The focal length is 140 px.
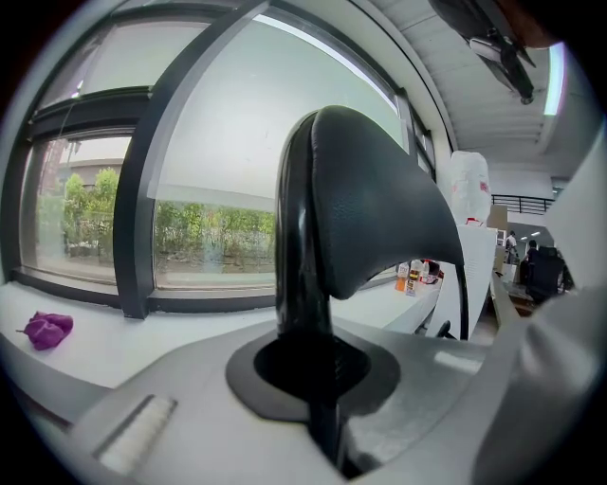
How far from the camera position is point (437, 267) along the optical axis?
962 mm

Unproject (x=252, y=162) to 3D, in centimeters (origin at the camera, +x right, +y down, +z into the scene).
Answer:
(-18.7, -28.6, 45.5)

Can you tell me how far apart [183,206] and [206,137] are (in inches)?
9.65

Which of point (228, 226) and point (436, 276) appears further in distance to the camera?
point (436, 276)

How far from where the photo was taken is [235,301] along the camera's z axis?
16.62 inches

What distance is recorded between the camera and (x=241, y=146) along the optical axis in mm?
425

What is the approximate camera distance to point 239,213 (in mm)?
464

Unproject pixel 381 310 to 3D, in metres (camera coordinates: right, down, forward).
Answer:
(0.329, 0.293, 0.542)

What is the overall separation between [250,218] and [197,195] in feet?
0.633

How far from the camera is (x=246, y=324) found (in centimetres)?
37.0

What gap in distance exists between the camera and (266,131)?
0.457 m

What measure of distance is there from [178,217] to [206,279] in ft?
0.750

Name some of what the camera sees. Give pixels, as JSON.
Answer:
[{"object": "backrest", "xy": [375, 208]}]

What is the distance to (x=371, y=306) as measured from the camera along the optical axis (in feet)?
1.901

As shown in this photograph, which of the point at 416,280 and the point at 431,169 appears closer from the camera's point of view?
the point at 416,280

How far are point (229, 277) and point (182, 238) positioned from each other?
0.207 m

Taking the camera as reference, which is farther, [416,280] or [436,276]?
[436,276]

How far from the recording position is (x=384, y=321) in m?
0.455
